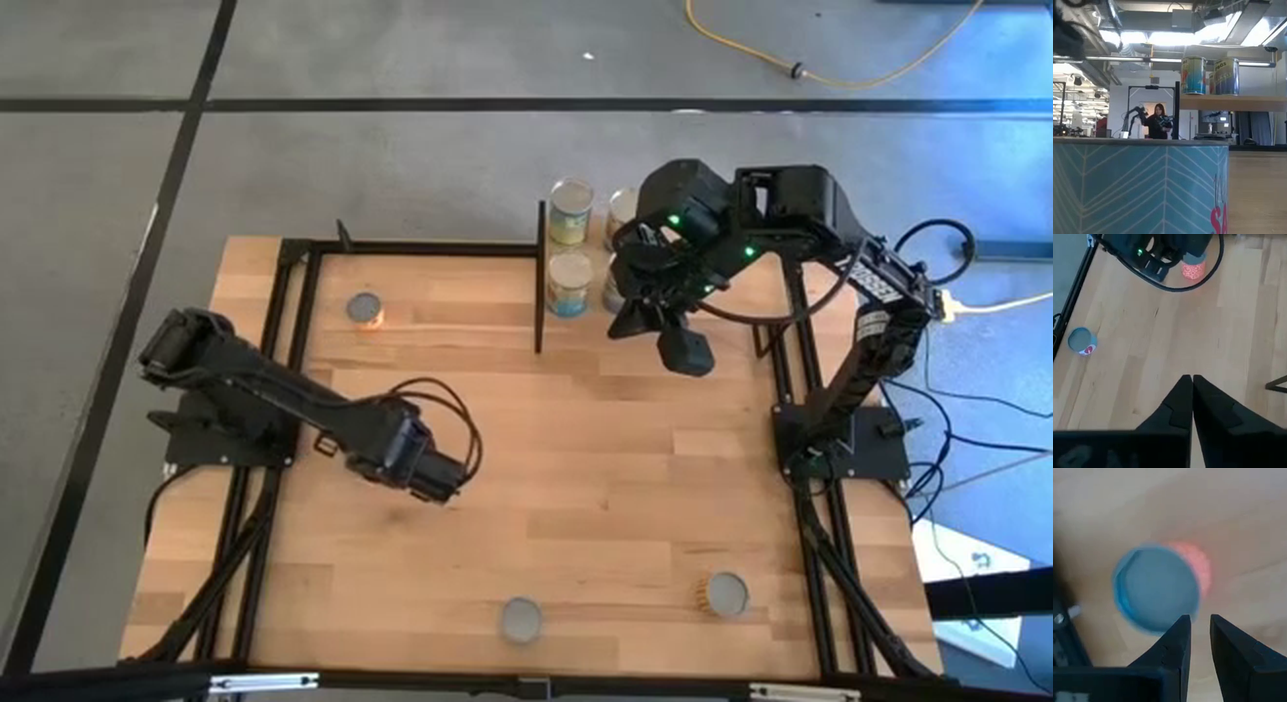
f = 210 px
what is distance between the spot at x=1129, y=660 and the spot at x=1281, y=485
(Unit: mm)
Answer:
~235 mm.
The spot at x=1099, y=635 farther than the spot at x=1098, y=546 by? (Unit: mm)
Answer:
~34 mm.
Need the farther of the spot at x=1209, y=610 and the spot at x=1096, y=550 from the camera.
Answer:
The spot at x=1096, y=550.
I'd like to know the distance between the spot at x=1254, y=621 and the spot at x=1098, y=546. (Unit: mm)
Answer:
~174 mm.
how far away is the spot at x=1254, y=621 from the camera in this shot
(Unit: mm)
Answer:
~185 mm.
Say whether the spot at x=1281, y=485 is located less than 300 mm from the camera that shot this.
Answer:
Yes.
